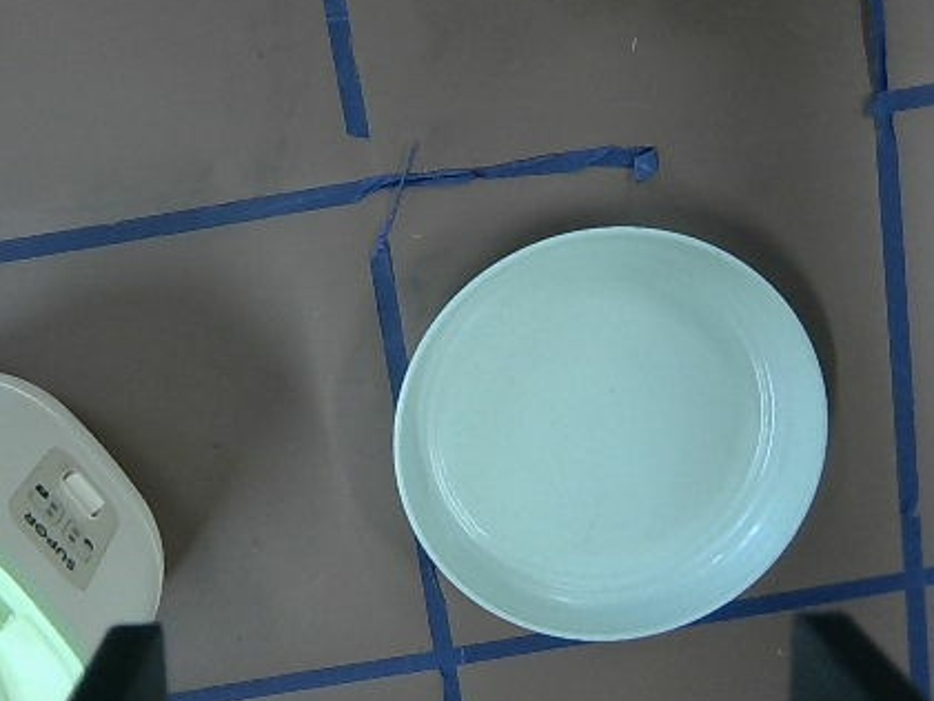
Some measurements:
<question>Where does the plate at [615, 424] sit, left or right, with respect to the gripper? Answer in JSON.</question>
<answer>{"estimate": "right"}</answer>
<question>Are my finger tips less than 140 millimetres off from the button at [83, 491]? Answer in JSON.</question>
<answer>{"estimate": false}</answer>
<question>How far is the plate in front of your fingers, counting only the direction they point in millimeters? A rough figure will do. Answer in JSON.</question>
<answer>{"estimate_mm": 315}</answer>
